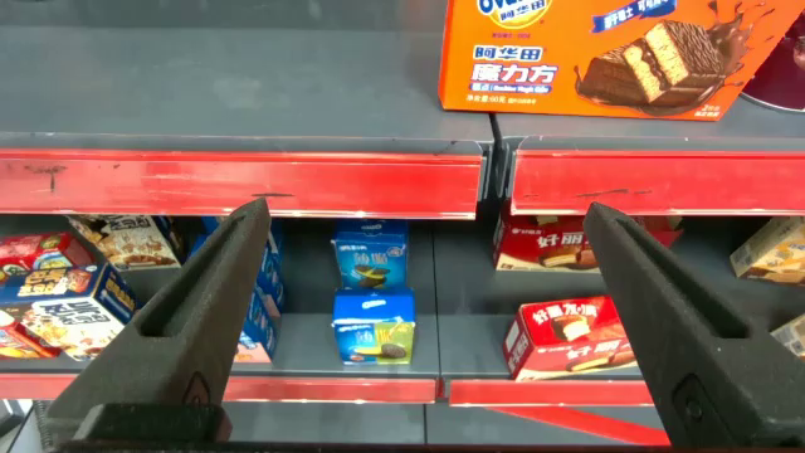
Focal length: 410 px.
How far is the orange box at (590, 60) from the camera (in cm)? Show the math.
Physical span ≈ 17.4 cm
Edge pixels: (442, 60), (764, 60)
Apparent span = 764 − 442 = 322 px
Distance from the camera = focal length × physical span / apparent span = 410 × 17.4 / 322 = 22.2 cm
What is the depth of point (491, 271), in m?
0.66
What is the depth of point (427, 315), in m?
0.61
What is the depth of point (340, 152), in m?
0.24
